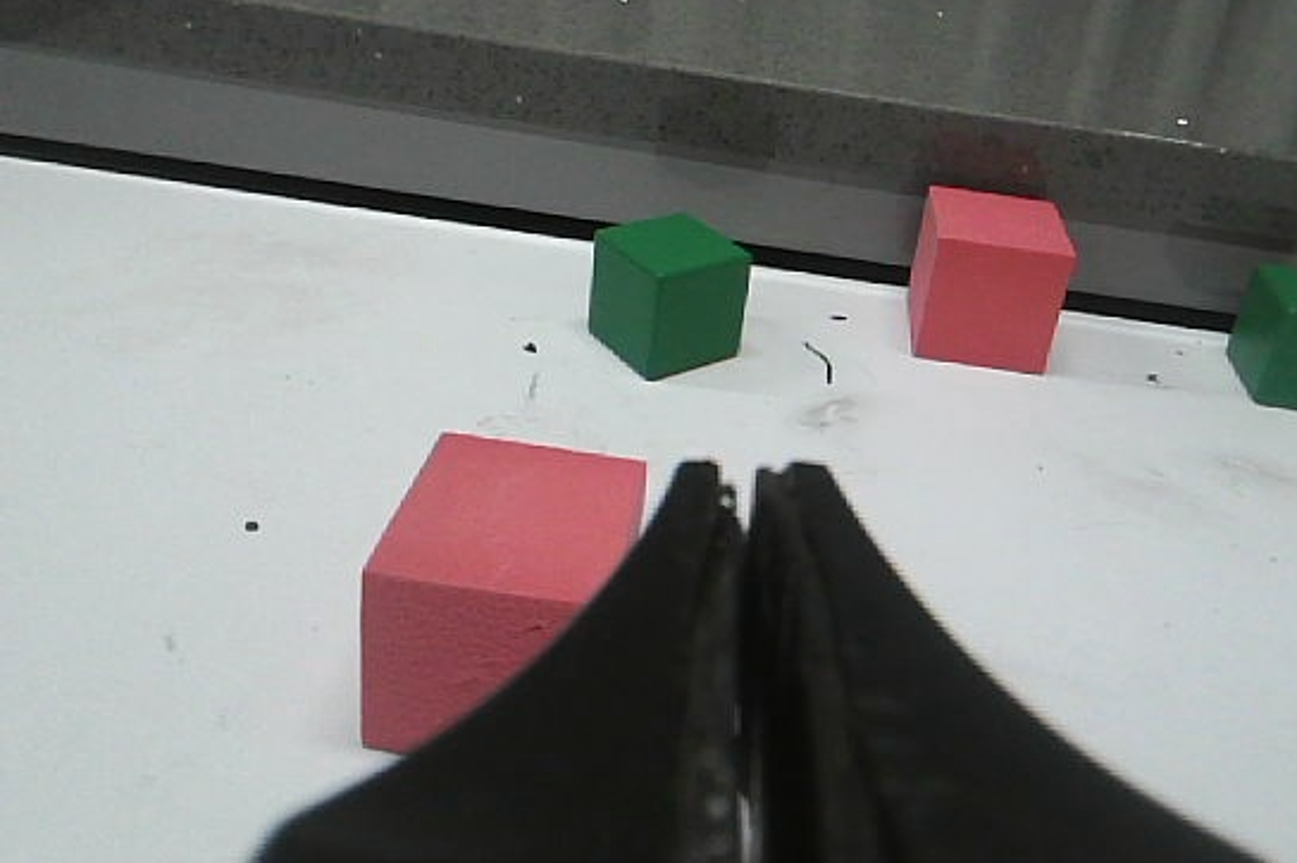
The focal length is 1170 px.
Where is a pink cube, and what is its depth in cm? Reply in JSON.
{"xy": [990, 277], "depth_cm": 50.6}
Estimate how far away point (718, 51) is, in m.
0.583
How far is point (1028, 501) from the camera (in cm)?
44.1
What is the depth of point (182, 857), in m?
0.271
